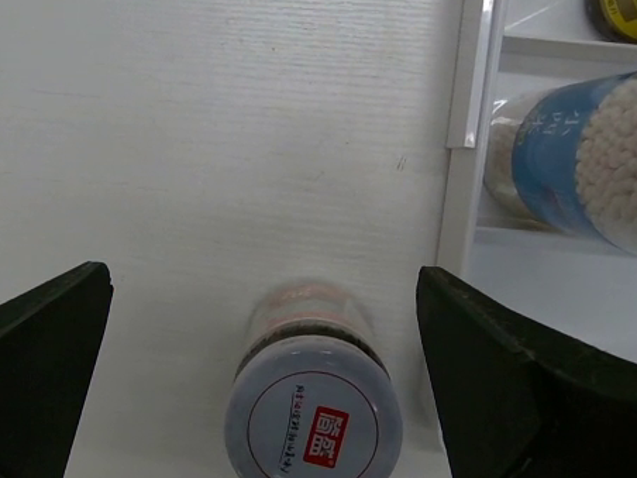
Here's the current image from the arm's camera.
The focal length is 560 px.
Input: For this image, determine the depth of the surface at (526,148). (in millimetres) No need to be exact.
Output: 212mm.
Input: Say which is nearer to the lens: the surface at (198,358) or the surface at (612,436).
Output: The surface at (612,436).
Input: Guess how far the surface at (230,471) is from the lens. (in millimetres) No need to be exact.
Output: 293mm.
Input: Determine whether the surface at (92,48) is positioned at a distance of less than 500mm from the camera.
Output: Yes.
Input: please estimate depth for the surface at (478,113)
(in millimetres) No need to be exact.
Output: 227mm.
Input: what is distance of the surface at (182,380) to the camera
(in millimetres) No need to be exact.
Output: 284mm.
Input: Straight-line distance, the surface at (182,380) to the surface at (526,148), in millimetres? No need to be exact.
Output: 196mm.
